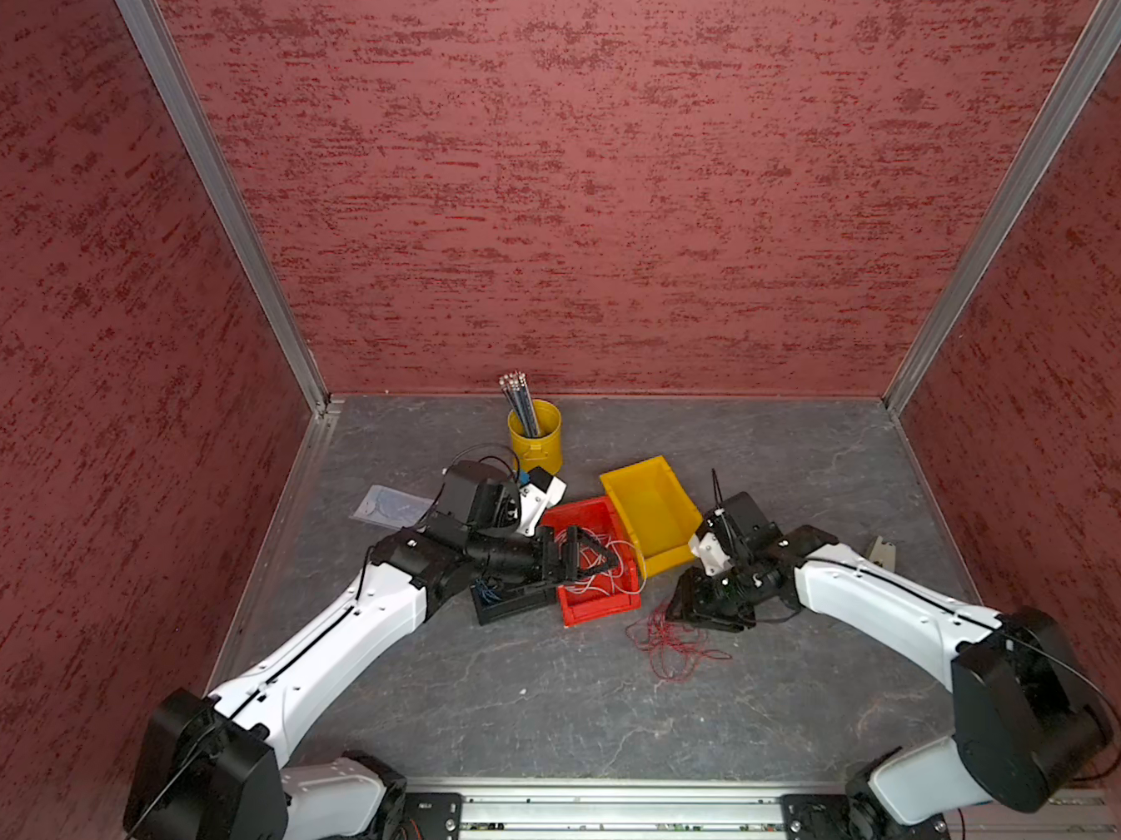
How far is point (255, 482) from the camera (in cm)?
104.6
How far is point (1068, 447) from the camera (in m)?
0.829
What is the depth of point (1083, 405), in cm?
81.2
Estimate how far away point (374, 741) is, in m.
0.823
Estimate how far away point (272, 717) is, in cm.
42.8
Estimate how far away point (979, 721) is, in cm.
45.2
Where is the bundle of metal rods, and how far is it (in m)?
(515, 384), 1.011 m
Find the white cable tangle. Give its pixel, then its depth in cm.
(616, 658), 89.5 cm
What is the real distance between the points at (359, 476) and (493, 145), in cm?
61.2
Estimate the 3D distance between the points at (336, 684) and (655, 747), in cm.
49.6
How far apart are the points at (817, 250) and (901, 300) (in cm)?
21.4
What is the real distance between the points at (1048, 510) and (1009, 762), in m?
0.575
